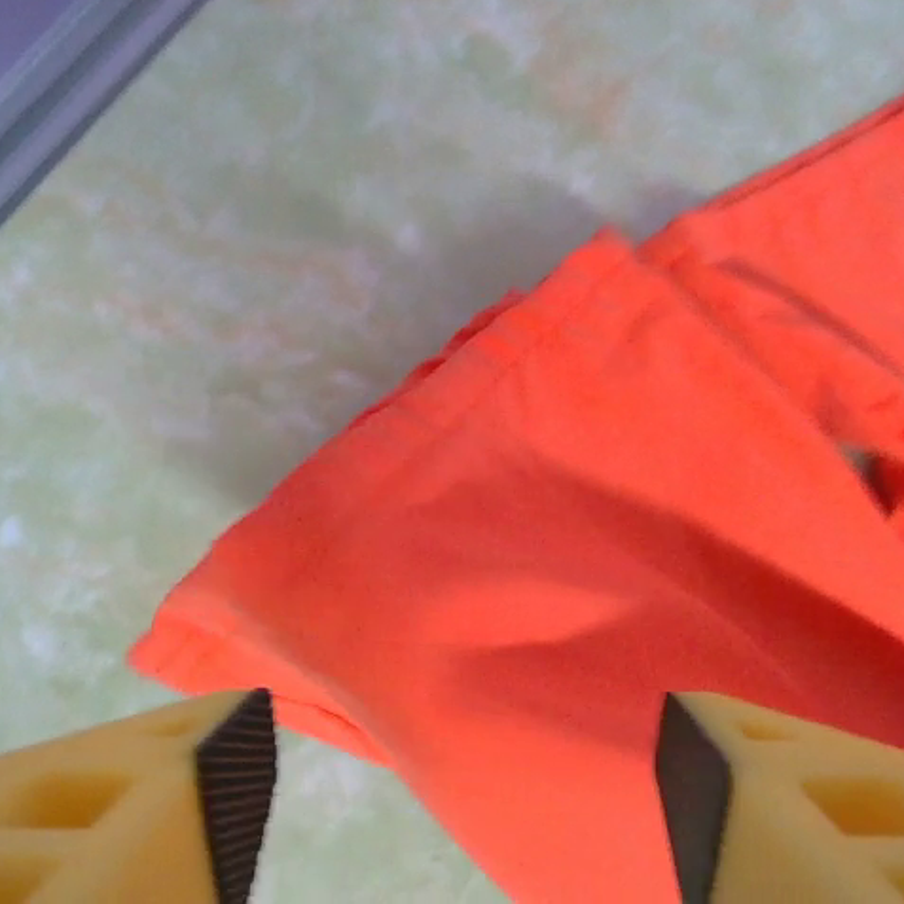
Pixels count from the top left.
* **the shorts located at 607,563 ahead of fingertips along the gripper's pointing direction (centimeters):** 15.7
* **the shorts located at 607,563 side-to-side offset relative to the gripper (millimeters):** right 53
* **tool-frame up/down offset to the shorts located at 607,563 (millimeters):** down 103
